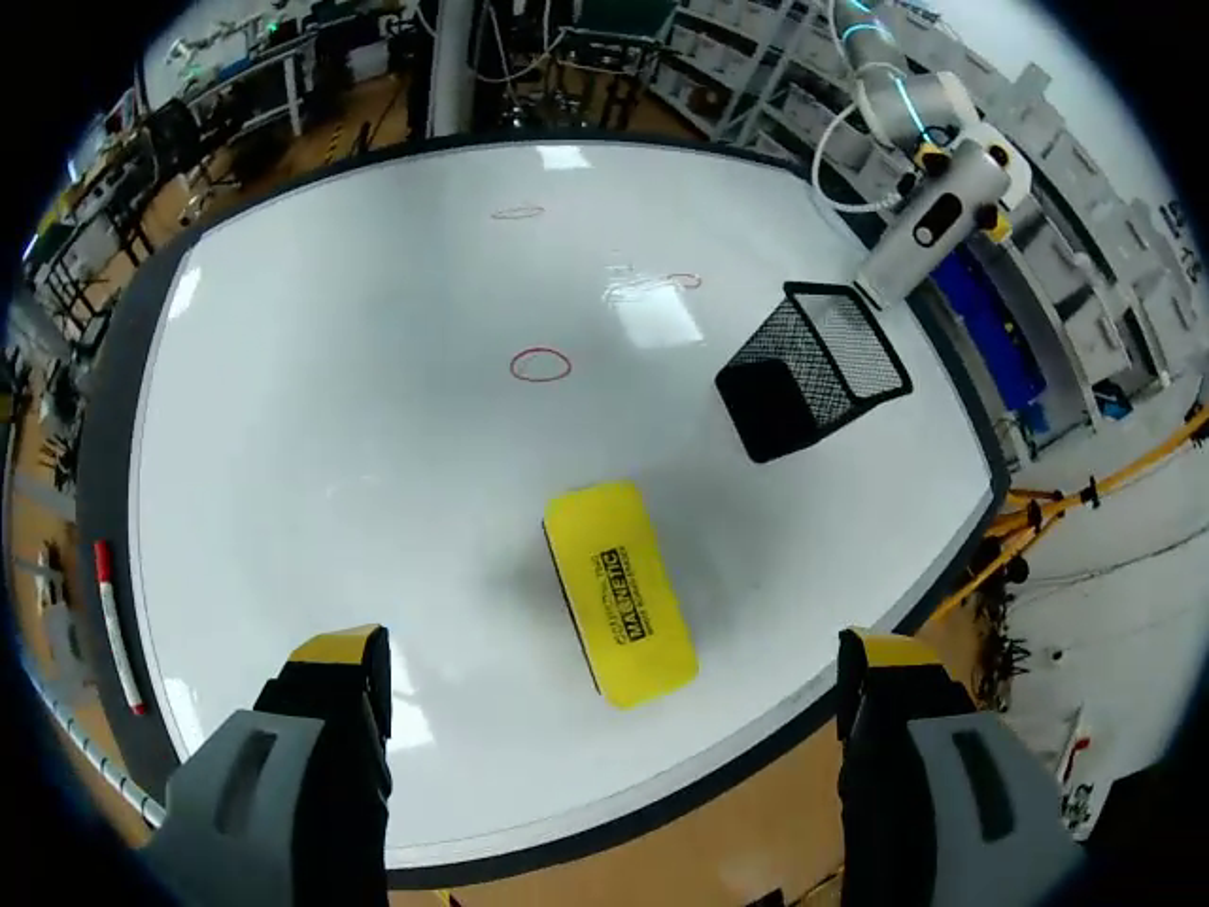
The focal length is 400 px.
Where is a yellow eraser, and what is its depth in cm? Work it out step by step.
Pixel: (631, 628)
Endpoints: (569, 610), (668, 576)
Apparent size = sqrt((668 - 569)**2 + (610 - 576)**2) = 105 px
Real size ~ 5.0 cm
Depth = focal length * real size / apparent size = 400 * 5.0 / 105 = 19.0 cm
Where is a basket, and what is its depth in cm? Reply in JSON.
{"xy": [824, 367], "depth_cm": 17.9}
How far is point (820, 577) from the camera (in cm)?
24.1
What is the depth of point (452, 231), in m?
0.27
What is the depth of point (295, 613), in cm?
15.5
